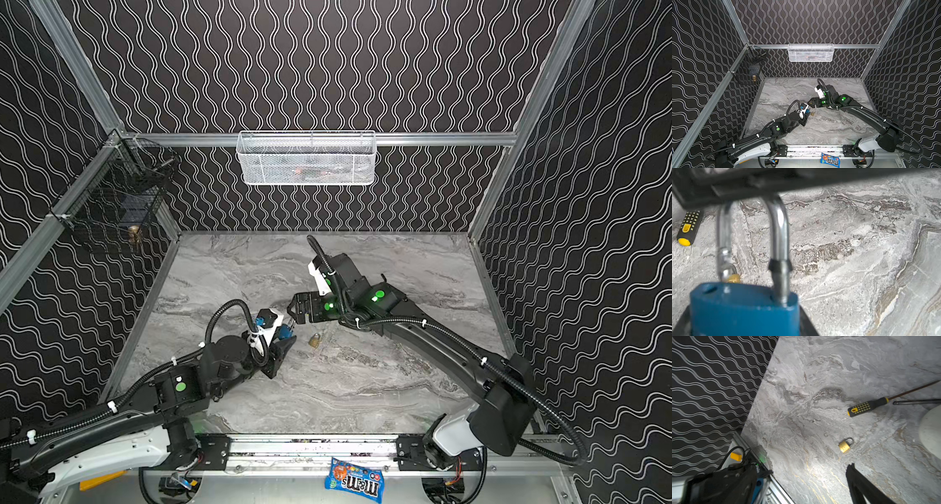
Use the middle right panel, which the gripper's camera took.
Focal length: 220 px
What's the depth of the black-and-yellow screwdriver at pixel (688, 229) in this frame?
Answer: About 296 mm.
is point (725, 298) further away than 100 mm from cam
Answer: No.
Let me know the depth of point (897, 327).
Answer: About 351 mm.
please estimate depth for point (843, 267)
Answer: About 370 mm.
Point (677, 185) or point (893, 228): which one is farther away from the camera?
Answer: Point (893, 228).
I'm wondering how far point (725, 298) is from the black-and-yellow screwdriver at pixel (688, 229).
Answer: About 265 mm.
